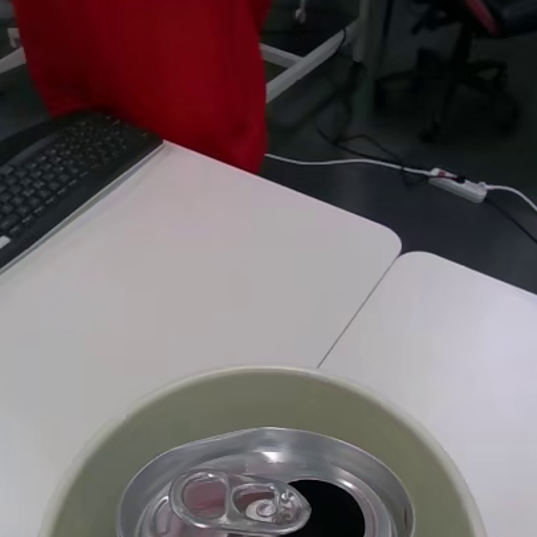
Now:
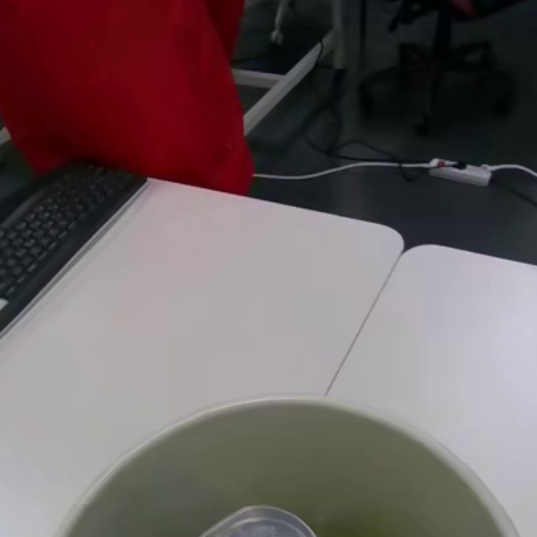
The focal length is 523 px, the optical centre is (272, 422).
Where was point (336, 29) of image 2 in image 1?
[360, 20]
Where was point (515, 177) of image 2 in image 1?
[508, 199]
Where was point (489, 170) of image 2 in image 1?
[486, 188]
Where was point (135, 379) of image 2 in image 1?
[132, 336]
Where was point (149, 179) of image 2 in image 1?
[165, 141]
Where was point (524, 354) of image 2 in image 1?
[498, 367]
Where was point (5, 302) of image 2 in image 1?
[8, 240]
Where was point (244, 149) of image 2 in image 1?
[261, 126]
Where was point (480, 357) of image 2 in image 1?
[458, 363]
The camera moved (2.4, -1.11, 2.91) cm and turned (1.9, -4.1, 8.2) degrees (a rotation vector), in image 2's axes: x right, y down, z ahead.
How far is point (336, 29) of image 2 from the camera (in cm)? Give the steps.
Same point in image 1: (360, 20)
Lens distortion: small
With the camera's turn undone = (360, 20) rotated by (-1.9, 4.1, -8.2) degrees = (340, 32)
Disparity in x = 340 - 336 = 4 px, too small to triangulate
Depth by eye ≈ 241.1 cm
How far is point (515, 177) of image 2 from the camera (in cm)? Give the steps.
Same point in image 1: (508, 199)
Lens distortion: small
With the camera's turn undone = (508, 199) rotated by (-1.9, 4.1, -8.2) degrees = (516, 178)
Disparity in x = 516 - 515 = 1 px, too small to triangulate
Depth by eye ≈ 191.0 cm
